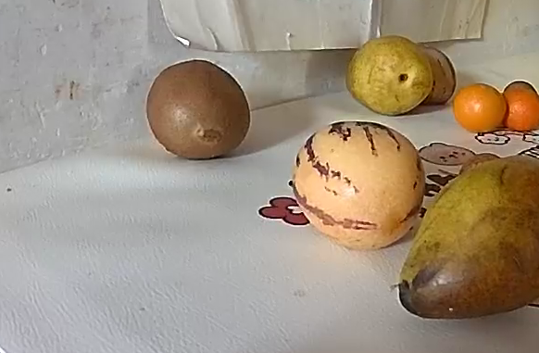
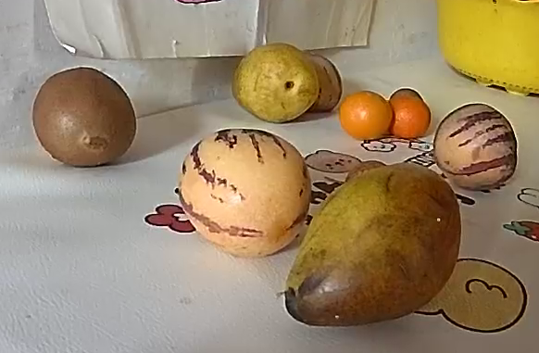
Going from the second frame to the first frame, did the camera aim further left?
yes
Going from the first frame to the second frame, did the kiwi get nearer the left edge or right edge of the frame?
left edge
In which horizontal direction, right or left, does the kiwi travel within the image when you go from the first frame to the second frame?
left
